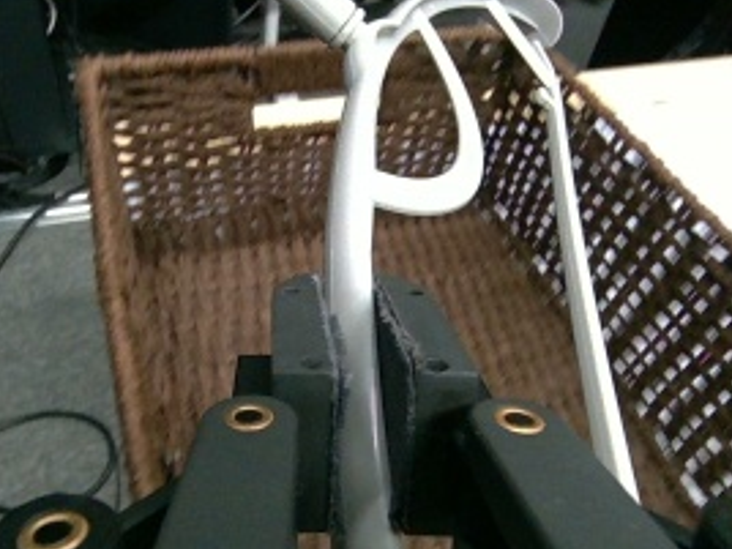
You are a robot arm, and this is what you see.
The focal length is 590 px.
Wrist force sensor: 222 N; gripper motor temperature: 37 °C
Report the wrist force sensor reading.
The wrist force sensor reads 222 N.

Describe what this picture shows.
A black two-fingered gripper holds a white plastic hanger over a brown woven basket, with grey carpet and black cables to the left and a pale surface to the right.

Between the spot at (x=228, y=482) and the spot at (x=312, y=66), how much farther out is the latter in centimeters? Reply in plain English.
27.1 cm, approximately.

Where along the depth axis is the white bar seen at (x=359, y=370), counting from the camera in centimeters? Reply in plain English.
9.4 cm.

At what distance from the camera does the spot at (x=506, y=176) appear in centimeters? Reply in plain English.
41.3 cm, roughly.

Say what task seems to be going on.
The gripper seems to be putting a white plastic hanger into a basket or lifting it out.

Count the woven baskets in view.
There is one woven basket.

